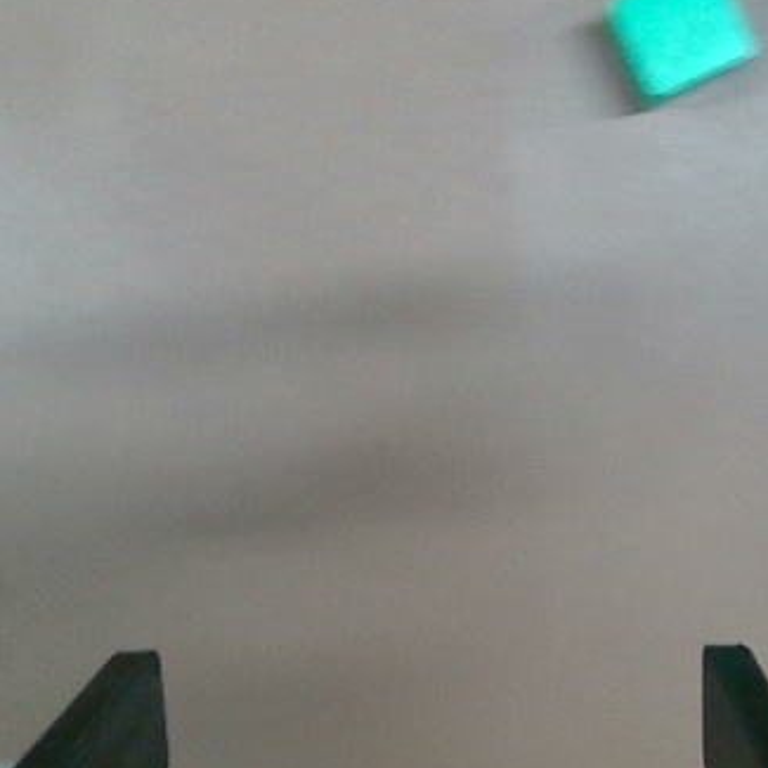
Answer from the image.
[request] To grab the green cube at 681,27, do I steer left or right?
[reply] right
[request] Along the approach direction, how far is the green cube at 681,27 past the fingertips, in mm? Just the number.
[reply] 267
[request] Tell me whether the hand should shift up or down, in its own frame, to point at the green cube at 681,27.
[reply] up
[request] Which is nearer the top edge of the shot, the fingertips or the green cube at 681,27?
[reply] the green cube at 681,27
